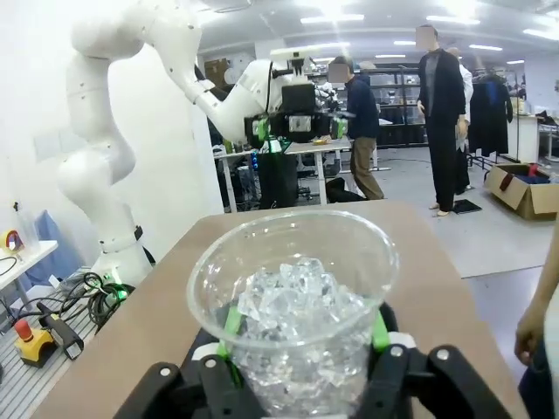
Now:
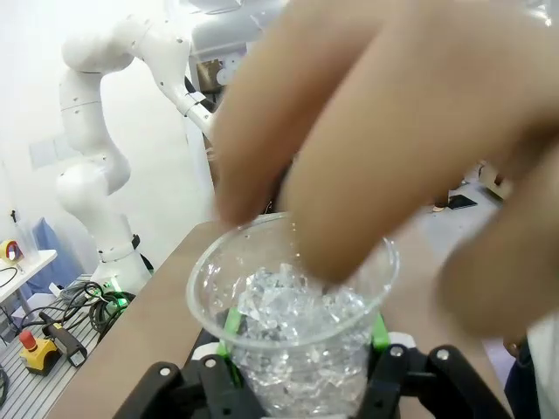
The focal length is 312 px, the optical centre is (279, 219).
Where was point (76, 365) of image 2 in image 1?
[72, 357]
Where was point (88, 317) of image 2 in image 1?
[87, 309]
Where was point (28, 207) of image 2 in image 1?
[31, 200]
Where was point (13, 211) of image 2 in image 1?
[16, 203]
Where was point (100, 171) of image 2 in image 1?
[105, 159]
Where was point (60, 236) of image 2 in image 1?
[62, 230]
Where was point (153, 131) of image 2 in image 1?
[159, 125]
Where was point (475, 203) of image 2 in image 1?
[480, 208]
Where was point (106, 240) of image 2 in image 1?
[107, 230]
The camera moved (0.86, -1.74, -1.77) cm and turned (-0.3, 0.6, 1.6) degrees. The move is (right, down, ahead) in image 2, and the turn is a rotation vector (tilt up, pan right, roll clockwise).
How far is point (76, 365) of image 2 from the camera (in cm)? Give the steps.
Match in image 1: (72, 357)
Lens distortion: too large to triangulate
Estimated depth ≈ 53.1 cm
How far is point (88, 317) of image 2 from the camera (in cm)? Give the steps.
Match in image 1: (87, 309)
Lens distortion: too large to triangulate
Estimated depth ≈ 67.2 cm
